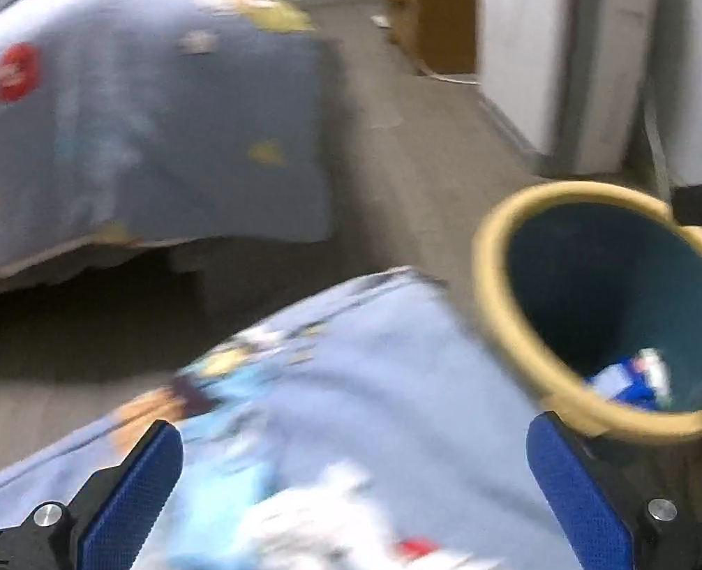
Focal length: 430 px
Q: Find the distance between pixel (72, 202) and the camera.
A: 43 centimeters
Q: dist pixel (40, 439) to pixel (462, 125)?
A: 112 centimeters
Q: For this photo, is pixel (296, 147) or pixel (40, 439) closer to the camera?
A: Pixel (296, 147)
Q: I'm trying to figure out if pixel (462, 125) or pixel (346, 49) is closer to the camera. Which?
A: Pixel (462, 125)
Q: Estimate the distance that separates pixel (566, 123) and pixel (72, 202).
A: 85 centimeters
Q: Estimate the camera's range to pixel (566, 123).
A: 73 centimeters
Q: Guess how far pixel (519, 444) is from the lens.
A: 23 centimeters
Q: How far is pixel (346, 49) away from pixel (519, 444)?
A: 170 centimeters
